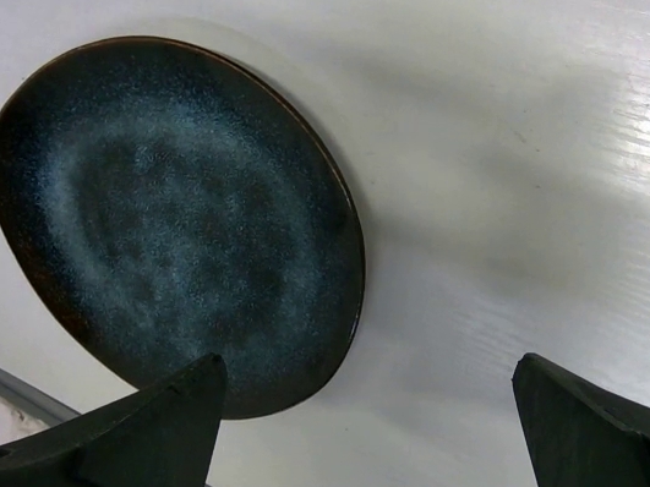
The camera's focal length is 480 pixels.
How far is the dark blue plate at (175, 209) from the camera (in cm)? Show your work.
True size ≈ 18.2 cm
Edge pixels: (35, 73), (334, 372)
Size in the image = √((334 - 35)² + (372 - 73)²) = 423 px
Depth = focal length × true size / size in the image = 480 × 18.2 / 423 = 20.7 cm
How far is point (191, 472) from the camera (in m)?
0.12
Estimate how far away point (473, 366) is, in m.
0.20
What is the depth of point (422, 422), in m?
0.21
